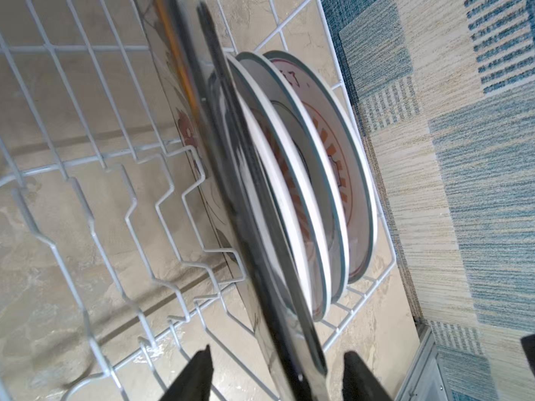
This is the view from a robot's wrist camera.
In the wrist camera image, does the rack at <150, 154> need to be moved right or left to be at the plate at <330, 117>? right
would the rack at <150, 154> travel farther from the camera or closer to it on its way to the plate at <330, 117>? closer
